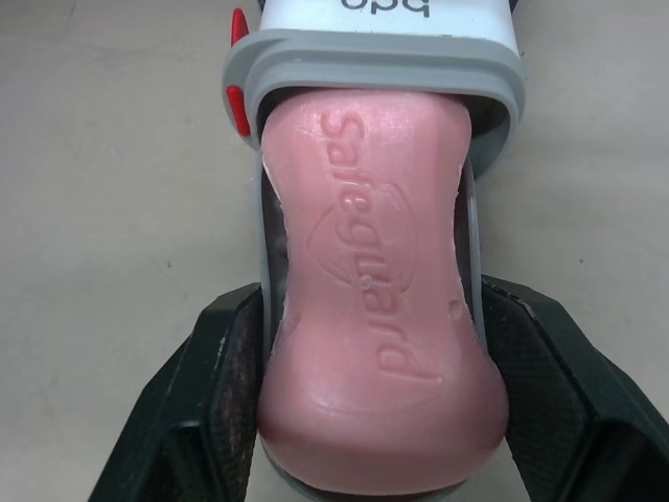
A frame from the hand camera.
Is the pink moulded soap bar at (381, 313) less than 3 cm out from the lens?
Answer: no
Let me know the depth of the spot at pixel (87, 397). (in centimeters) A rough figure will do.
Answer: 11
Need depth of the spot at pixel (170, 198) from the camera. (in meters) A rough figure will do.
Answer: 0.12
